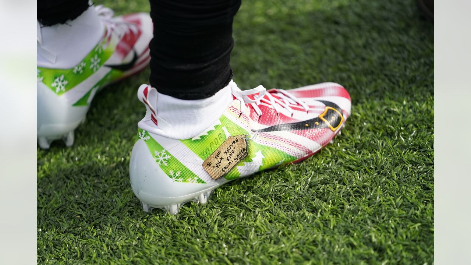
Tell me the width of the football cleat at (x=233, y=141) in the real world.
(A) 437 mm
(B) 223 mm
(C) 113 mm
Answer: (C)
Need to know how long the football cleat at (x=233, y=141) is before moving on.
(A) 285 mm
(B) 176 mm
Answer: (A)
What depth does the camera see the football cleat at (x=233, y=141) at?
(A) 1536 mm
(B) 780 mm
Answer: (B)
